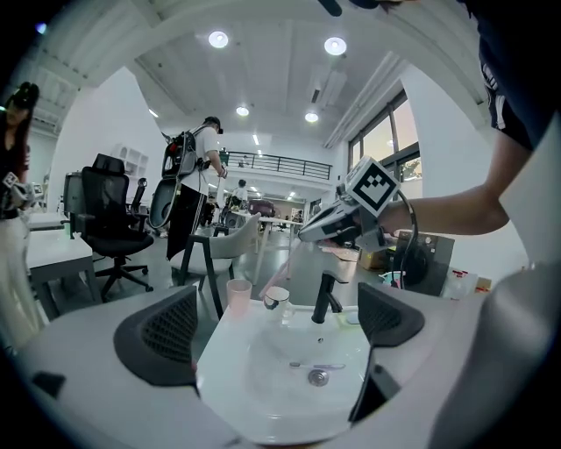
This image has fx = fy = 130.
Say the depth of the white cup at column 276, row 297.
356 mm
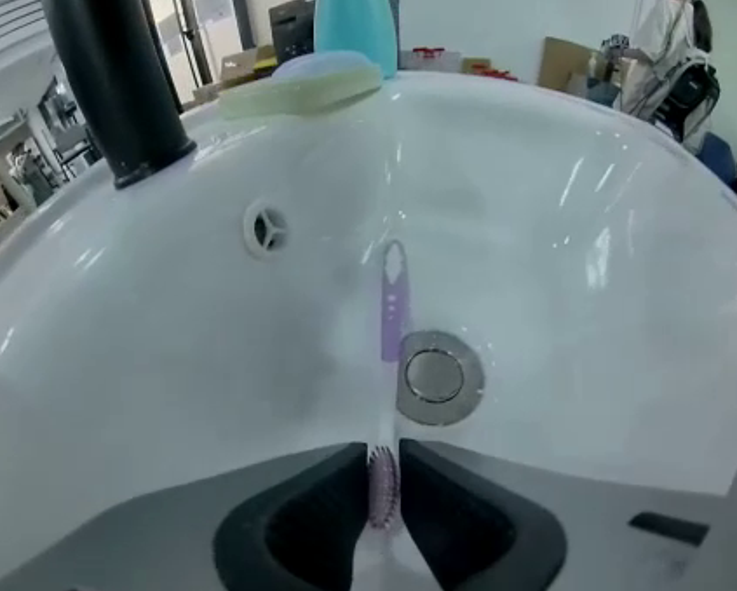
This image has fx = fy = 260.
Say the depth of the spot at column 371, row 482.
89 mm
